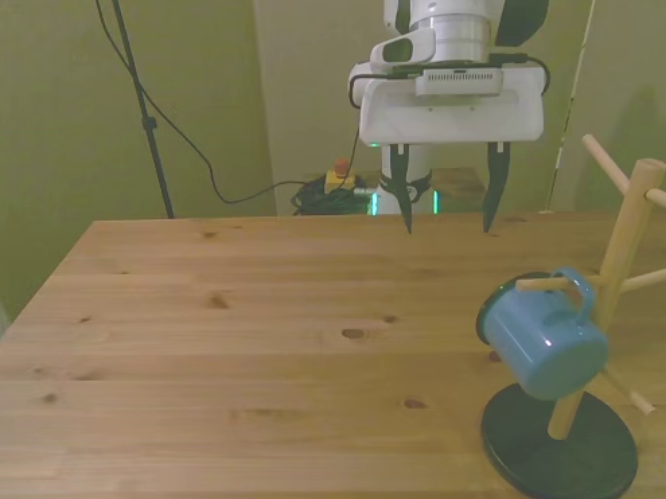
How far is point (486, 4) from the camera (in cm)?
56.0
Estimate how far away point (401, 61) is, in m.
0.562
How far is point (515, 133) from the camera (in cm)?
57.7
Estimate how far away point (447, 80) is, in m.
0.564
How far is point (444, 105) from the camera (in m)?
0.579
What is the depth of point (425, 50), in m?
0.555
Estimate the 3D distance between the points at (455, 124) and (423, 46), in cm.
8.8
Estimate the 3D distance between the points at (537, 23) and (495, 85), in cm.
13.6
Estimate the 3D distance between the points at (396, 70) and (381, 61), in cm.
1.9
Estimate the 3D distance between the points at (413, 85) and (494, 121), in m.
0.096
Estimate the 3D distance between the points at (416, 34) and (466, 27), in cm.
5.0
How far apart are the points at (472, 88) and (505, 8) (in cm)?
12.5
